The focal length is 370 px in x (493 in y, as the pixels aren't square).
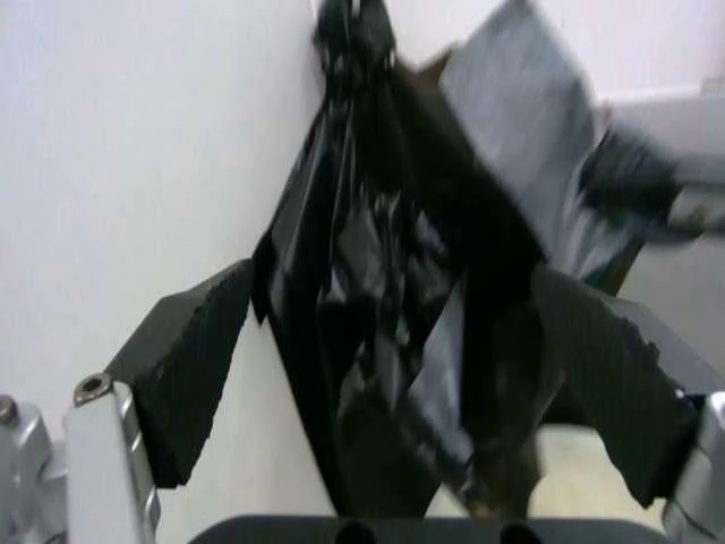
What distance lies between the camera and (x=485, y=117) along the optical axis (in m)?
0.20

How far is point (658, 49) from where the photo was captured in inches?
32.89

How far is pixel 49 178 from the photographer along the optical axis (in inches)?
9.69

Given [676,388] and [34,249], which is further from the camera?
[34,249]

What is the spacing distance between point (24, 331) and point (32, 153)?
90 millimetres

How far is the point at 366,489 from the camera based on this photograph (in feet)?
1.25

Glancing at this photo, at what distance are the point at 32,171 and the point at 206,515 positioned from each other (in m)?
0.26

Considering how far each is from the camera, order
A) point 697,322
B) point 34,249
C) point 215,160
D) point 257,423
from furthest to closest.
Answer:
point 697,322 > point 257,423 > point 215,160 > point 34,249

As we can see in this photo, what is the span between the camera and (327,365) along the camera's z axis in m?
0.35

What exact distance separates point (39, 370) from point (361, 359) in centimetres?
24.9

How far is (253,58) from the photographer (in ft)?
1.04

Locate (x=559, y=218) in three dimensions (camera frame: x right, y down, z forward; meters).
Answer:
(0.106, -0.023, 0.198)

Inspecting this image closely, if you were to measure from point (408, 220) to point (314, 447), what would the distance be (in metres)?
0.21

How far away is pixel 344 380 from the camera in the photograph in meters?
0.36

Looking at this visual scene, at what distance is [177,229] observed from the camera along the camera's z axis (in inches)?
11.72

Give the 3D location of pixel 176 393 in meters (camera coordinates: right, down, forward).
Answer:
(-0.041, 0.019, 0.080)

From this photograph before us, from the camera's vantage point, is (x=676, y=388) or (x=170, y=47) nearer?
(x=676, y=388)

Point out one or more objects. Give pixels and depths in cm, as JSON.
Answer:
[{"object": "bag", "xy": [380, 283], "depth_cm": 34.3}]
